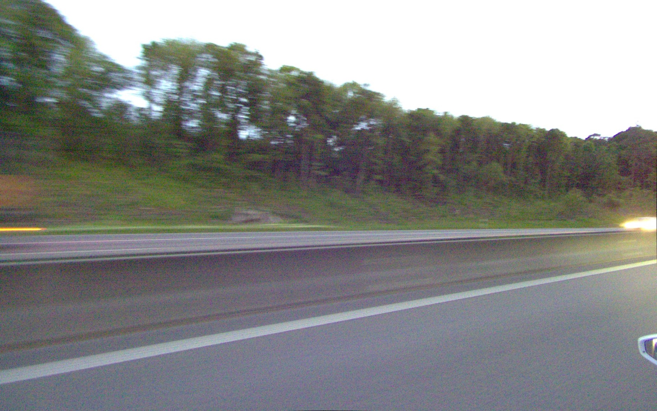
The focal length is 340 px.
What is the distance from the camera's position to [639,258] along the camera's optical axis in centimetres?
1110

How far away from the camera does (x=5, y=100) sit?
47.3 m

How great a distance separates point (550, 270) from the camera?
27.4ft

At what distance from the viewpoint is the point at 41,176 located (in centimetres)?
1219

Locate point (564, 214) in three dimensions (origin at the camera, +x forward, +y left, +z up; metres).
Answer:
(64.27, -44.61, -1.17)

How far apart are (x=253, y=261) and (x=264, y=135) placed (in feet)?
199

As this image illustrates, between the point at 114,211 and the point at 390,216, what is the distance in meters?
42.3

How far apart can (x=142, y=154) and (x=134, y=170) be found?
4.23 metres

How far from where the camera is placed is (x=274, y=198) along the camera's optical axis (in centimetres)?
5566

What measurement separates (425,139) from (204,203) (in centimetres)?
5029

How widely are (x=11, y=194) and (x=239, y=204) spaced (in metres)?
37.1

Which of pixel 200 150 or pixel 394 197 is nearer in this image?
pixel 200 150

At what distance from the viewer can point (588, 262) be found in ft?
31.9

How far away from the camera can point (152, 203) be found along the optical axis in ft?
134

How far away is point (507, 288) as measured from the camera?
651 centimetres

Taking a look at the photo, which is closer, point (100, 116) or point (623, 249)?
point (623, 249)

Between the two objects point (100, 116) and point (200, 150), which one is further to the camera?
point (200, 150)

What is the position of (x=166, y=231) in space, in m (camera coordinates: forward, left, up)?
(21.08, 10.31, -1.41)

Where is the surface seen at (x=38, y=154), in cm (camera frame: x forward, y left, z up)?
(1218, 1057, 184)

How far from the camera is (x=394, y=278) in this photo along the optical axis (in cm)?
601

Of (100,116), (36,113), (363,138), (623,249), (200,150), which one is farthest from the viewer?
(363,138)

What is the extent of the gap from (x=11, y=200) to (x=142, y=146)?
1939 inches

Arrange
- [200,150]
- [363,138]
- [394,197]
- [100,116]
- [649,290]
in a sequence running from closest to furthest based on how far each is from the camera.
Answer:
1. [649,290]
2. [100,116]
3. [200,150]
4. [363,138]
5. [394,197]
